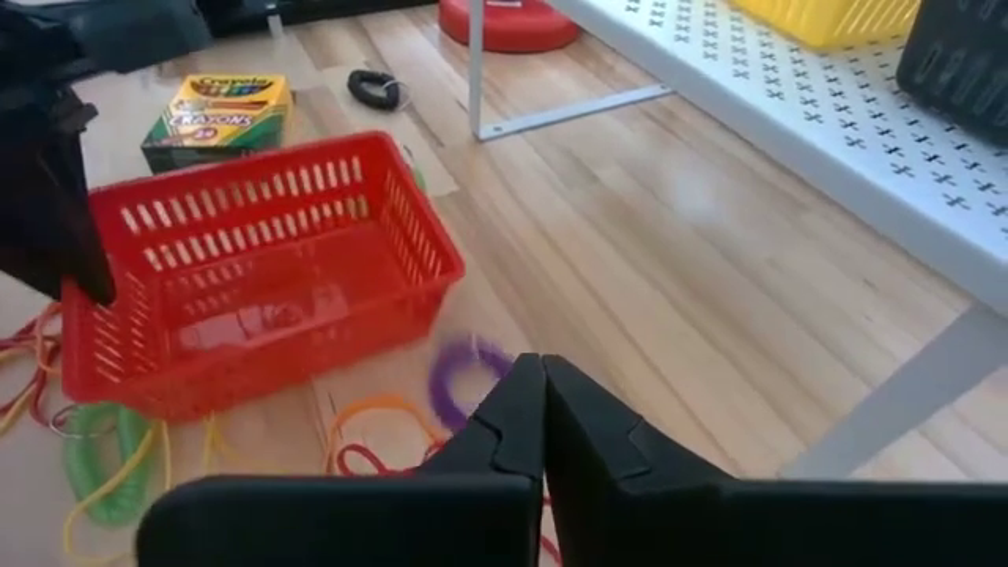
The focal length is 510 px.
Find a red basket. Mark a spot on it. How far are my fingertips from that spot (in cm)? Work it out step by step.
Where the fingertips would meet: at (549, 374), depth ≈ 10.9 cm
Red basket: at (285, 260), depth ≈ 29.5 cm
Forward = object depth - fingertip depth = 29.5 - 10.9 = 18.6 cm
Right of the fingertips ≈ -13.4 cm
Down from the fingertips ≈ -3.4 cm
Straight-line distance = √(forward² + right² + down²) = √(18.6² + (-13.4)² + (-3.4)²) = 23.2 cm
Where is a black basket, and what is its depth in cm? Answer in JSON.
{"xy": [953, 65], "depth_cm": 16.3}
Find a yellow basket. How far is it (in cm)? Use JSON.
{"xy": [827, 24], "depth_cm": 19.5}
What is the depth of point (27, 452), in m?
0.219
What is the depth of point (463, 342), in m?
0.268
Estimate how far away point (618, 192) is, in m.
0.360
